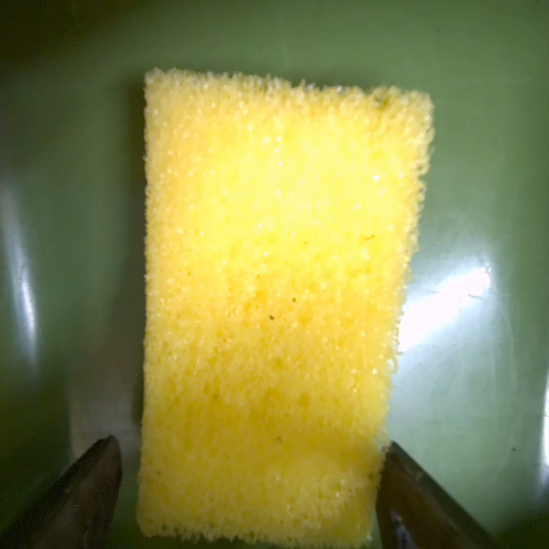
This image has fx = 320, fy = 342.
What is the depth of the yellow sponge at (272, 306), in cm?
7.5
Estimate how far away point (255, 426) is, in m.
0.08
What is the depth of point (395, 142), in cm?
7.6
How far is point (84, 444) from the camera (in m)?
0.10
